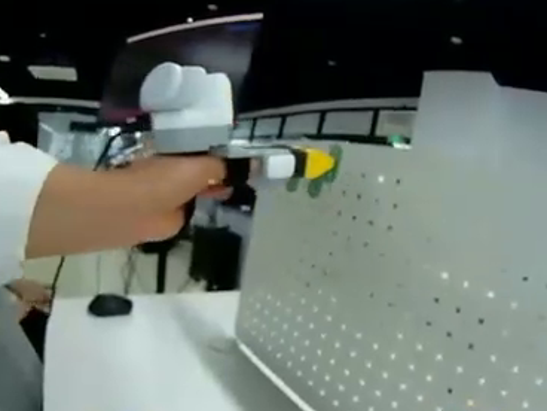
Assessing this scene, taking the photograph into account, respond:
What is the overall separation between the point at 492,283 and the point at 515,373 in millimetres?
85

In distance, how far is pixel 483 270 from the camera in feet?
0.76

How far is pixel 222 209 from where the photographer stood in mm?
3293

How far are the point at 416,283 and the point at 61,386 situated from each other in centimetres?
47.4

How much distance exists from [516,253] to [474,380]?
123 millimetres

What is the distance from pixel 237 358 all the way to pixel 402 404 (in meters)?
0.31

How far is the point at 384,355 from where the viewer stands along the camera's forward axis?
0.30 meters

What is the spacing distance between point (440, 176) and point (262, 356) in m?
0.39

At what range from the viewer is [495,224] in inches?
9.00

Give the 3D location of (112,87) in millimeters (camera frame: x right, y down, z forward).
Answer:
(-561, -442, 952)

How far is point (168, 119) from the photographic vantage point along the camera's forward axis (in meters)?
0.23

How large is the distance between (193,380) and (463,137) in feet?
9.40

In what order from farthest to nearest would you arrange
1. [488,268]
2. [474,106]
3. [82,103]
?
[82,103] > [474,106] > [488,268]

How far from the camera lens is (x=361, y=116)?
4.21m

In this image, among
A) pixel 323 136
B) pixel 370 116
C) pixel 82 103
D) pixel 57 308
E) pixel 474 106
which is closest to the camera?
pixel 57 308

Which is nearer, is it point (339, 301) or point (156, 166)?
point (156, 166)

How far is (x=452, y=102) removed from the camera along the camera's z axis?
2.53 metres

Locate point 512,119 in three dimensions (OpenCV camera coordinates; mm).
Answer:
(1996, -886, 2106)

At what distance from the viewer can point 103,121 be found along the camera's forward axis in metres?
0.97

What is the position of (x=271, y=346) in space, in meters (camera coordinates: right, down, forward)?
(-0.006, 0.220, 0.462)

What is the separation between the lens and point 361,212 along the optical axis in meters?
0.36

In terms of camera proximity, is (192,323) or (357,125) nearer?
(192,323)

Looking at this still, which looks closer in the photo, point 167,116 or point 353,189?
point 167,116
